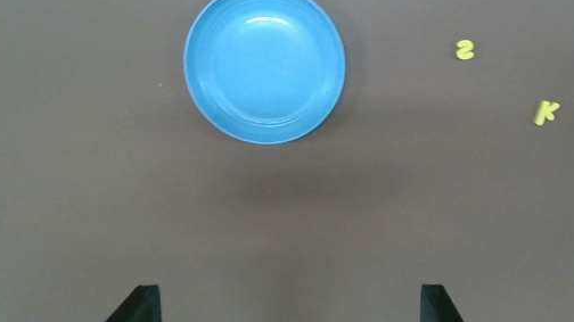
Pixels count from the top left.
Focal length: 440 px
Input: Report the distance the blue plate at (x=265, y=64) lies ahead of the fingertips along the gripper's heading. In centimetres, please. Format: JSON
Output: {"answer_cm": 40.5}
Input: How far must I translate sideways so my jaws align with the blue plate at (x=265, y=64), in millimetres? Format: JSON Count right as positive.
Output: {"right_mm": -59}
